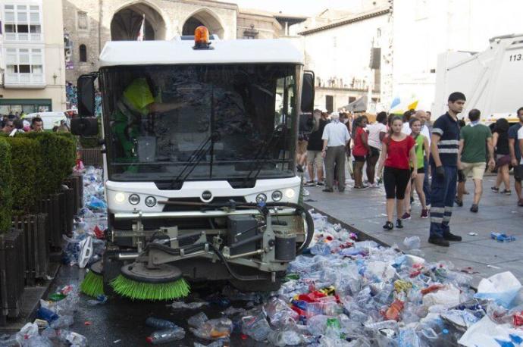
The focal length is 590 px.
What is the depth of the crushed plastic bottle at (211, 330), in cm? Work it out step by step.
Edges: (190, 331), (232, 324)
Physical size ≈ 38.8 cm
Size in the image = √((232 − 190)² + (331 − 324)²) = 43 px
Distance = focal length × physical size / size in the image = 590 × 38.8 / 43 = 532.4 cm
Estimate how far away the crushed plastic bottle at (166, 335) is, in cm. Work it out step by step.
Edges: (146, 339), (185, 332)
Physical size ≈ 34.8 cm
Size in the image = √((185 − 146)² + (339 − 332)²) = 40 px
Distance = focal length × physical size / size in the image = 590 × 34.8 / 40 = 513.3 cm
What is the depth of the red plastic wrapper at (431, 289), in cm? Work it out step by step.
Edges: (420, 292), (444, 285)
Physical size ≈ 24.2 cm
Size in the image = √((444 − 420)² + (292 − 285)²) = 25 px
Distance = focal length × physical size / size in the image = 590 × 24.2 / 25 = 571.1 cm
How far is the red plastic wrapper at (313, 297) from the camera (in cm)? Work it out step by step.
Edges: (298, 299), (325, 294)
Physical size ≈ 29.0 cm
Size in the image = √((325 − 298)² + (299 − 294)²) = 27 px
Distance = focal length × physical size / size in the image = 590 × 29.0 / 27 = 633.7 cm
